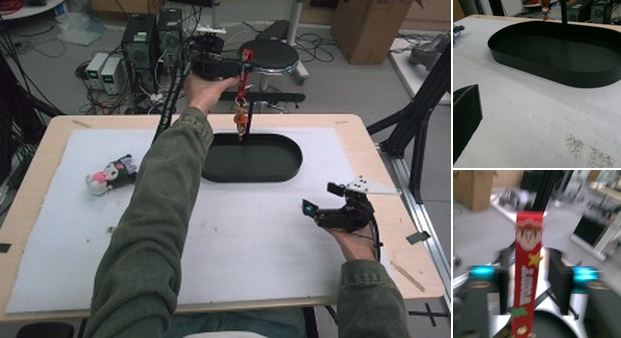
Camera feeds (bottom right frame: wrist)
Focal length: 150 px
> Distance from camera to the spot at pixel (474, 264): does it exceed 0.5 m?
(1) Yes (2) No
(1) Yes
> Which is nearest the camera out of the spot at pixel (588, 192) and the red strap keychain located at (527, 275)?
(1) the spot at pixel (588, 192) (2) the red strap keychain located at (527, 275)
(2) the red strap keychain located at (527, 275)
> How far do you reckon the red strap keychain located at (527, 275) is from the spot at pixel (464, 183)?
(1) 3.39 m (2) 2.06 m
(2) 2.06 m
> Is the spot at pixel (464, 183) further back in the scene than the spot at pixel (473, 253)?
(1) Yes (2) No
(1) Yes
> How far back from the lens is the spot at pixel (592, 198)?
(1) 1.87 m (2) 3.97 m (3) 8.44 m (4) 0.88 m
(2) 3.97 m
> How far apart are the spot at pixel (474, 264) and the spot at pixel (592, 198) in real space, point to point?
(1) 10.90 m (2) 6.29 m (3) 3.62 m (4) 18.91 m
(3) 3.62 m
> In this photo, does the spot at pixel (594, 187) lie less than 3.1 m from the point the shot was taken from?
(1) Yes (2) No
(1) Yes
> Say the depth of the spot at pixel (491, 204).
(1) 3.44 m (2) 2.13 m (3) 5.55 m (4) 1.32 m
(2) 2.13 m
